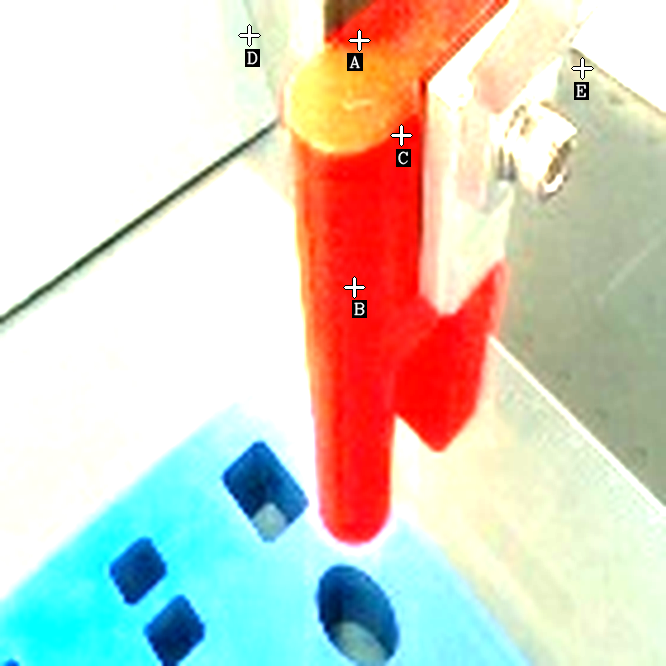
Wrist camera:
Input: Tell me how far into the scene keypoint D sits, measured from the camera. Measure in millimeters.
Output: About 607 millimetres from the camera.
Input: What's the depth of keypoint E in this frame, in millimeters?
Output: Keypoint E sits about 401 millimetres away.
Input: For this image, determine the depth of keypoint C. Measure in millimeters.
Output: 120 millimetres.
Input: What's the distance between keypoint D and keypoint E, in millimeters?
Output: Somewhere around 298 millimetres.
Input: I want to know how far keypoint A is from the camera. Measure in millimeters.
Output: 132 millimetres from the camera.
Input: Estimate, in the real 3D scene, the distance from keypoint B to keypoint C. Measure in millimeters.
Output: ~25 millimetres
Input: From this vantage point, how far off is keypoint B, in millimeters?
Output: 136 millimetres from the camera.
